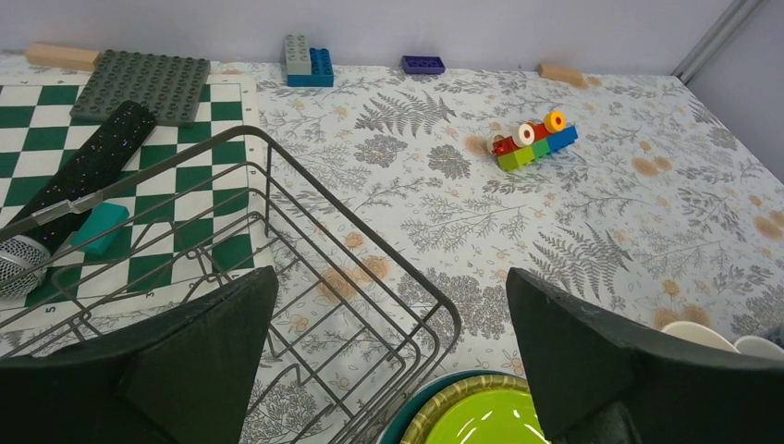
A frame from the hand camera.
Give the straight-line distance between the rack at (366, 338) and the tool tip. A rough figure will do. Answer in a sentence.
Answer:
The rack lies roughly 231 mm from the fingertips.
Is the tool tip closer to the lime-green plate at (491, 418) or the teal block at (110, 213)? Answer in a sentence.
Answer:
Given the lime-green plate at (491, 418) and the teal block at (110, 213), the closer one to the gripper is the lime-green plate.
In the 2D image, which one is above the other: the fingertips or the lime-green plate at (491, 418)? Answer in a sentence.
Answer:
The fingertips appear above the lime-green plate at (491, 418) in the 2D image.
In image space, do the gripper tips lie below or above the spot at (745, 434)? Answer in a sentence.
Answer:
In the photo, the gripper tips are above the spot at (745, 434).
